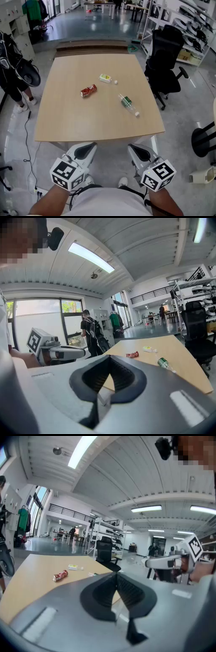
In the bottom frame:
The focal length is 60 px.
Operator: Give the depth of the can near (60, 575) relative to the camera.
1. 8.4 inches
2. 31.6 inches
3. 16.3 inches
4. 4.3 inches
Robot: 3
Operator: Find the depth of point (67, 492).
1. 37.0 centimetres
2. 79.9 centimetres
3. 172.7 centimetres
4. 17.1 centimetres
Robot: 3
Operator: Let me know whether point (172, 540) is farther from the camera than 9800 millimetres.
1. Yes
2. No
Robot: 2
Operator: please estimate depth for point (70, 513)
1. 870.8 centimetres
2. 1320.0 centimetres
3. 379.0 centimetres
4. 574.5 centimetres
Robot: 4
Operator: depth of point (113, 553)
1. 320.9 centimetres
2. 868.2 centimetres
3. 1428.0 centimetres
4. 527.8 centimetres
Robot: 1
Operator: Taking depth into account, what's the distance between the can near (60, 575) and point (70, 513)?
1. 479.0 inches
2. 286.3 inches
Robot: 2
